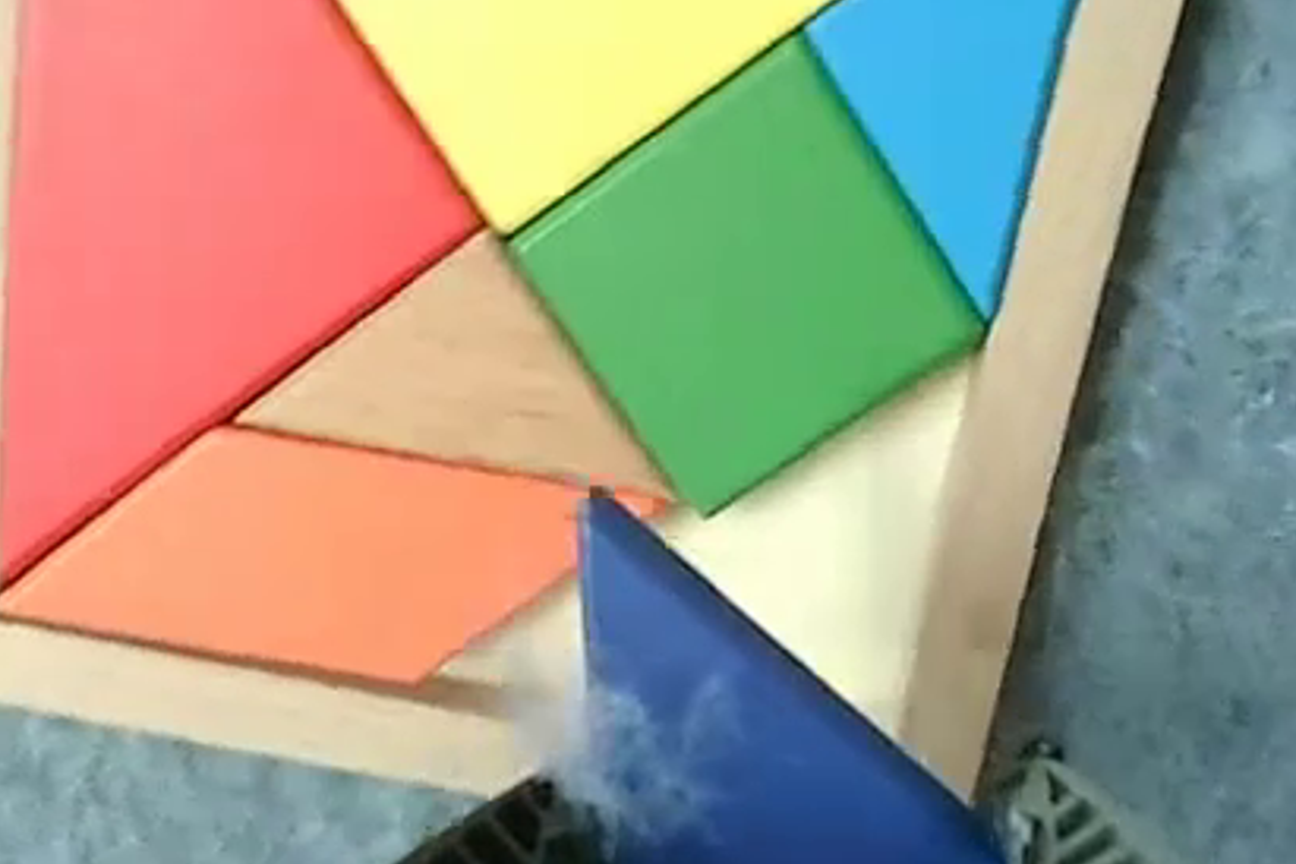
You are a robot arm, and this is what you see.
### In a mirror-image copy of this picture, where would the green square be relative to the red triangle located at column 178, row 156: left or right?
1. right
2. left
2

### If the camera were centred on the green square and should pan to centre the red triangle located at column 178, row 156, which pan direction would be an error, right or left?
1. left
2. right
2

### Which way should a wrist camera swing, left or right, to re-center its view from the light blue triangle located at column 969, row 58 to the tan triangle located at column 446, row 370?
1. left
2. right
1

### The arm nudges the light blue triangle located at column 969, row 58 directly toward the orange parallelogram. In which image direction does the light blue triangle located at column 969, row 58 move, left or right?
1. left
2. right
1

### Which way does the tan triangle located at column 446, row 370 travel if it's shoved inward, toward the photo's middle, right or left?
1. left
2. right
2

